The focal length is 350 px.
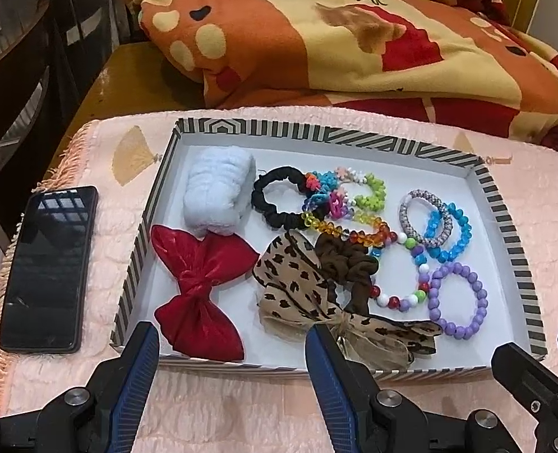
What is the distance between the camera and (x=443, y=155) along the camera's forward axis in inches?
13.20

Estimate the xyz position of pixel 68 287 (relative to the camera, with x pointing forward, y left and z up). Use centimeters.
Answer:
(22.8, 16.1, -4.5)

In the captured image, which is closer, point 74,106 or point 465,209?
point 465,209

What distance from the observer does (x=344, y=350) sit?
21.9 centimetres

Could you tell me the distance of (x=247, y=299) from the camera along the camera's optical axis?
24.7cm

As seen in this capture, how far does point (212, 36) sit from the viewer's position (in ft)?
0.979

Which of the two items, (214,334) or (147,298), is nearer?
(214,334)

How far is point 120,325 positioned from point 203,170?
0.134 metres

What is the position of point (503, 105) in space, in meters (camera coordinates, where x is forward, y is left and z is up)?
(0.359, -0.294, 0.159)

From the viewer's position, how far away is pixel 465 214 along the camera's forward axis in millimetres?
323

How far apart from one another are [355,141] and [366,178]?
3.9 centimetres

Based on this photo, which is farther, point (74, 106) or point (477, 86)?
point (74, 106)

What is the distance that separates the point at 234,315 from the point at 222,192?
0.090m

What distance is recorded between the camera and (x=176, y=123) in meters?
0.309

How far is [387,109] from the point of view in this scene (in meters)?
0.379

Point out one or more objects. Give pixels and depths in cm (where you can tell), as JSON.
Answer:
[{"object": "blue bead bracelet", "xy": [451, 231]}, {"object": "striped-rim white tray", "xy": [510, 243], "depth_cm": 27.7}, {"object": "purple bead bracelet", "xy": [460, 299]}, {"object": "black scrunchie", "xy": [277, 198], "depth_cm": 30.7}, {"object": "pale blue scrunchie", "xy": [218, 195], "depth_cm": 25.2}, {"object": "brown scrunchie", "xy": [347, 265], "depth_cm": 24.9}]

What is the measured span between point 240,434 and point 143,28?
39.2cm

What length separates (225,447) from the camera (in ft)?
0.604
